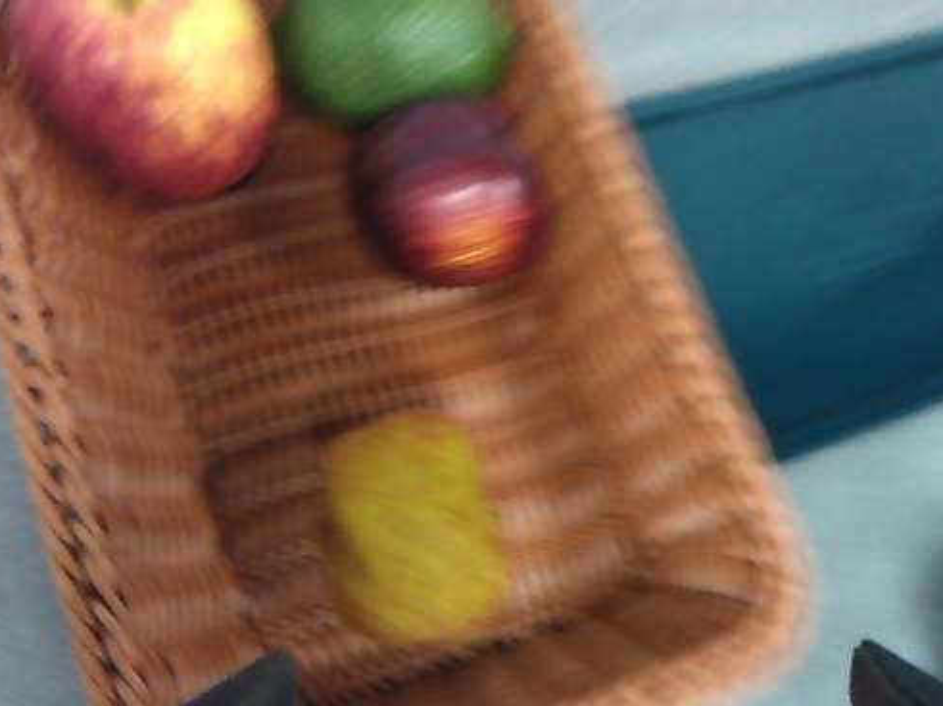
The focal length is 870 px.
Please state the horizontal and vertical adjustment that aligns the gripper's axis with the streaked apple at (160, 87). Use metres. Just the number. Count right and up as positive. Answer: [-0.120, 0.084]
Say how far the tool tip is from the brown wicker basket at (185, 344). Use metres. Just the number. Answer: 0.230
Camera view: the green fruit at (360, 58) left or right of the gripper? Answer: left
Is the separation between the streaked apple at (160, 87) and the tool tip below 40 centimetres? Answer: Yes.
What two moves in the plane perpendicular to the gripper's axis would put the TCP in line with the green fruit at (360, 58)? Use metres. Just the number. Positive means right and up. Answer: [-0.071, 0.094]
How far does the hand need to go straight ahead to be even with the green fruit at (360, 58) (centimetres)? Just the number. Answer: 20.7
